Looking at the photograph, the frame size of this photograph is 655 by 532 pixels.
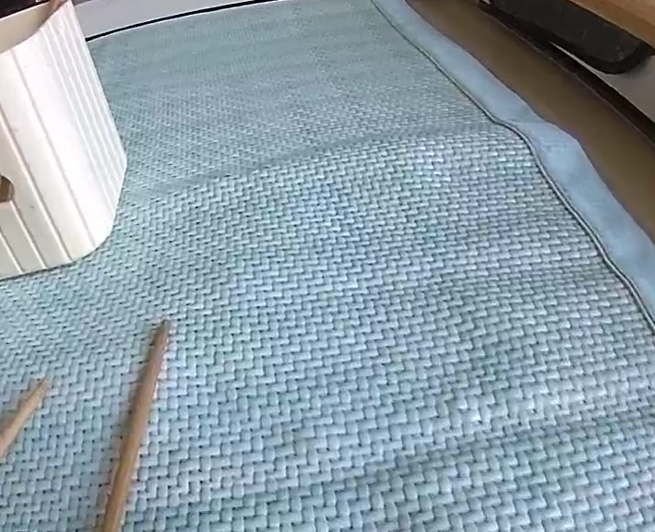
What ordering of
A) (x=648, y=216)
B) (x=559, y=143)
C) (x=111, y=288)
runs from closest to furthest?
(x=111, y=288), (x=648, y=216), (x=559, y=143)

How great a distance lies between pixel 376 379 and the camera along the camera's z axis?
219 mm

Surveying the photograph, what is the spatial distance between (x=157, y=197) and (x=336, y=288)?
13.5cm

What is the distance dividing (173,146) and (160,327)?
0.189 metres

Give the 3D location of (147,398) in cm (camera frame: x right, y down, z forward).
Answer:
(-7.1, 5.2, 21.2)

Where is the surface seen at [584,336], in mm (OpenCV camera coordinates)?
(114, 25, 231)

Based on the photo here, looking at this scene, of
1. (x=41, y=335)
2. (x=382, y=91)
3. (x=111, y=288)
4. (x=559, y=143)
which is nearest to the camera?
(x=41, y=335)

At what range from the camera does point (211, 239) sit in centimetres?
29.7

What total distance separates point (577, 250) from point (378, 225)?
107 mm

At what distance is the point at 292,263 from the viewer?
0.275m

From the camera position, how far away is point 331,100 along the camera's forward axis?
1.383ft

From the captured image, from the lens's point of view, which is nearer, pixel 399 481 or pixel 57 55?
pixel 399 481

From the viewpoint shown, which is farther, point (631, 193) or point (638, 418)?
point (631, 193)

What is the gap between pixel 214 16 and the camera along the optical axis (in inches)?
24.70

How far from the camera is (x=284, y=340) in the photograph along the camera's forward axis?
23.7 centimetres

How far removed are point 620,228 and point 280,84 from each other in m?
0.285

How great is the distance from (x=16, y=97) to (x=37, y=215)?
0.066 meters

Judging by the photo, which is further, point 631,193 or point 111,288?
point 631,193

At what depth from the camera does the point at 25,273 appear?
0.291 metres

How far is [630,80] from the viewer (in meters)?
0.364

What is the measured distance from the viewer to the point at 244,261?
0.277 metres

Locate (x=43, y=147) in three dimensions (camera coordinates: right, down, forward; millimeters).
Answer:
(-133, -63, 248)

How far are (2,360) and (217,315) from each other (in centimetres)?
10.6
